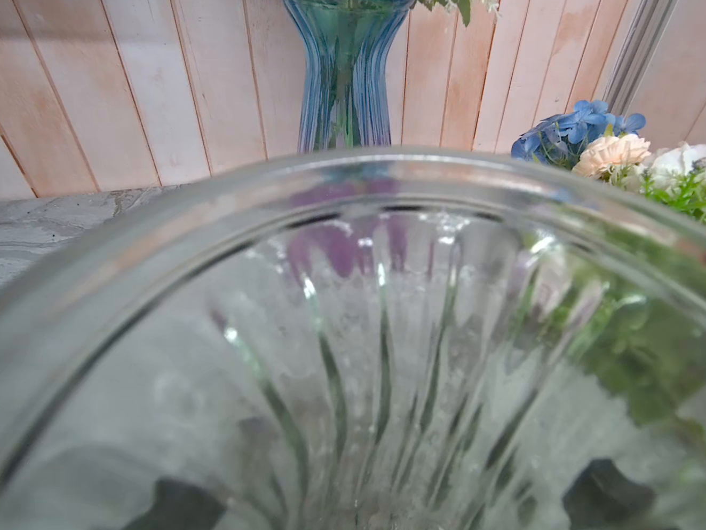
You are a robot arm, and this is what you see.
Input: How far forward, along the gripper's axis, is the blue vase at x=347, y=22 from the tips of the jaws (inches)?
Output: approx. 8.4in
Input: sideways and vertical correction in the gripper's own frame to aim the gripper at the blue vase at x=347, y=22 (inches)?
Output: left by 1.3in, then up by 4.5in
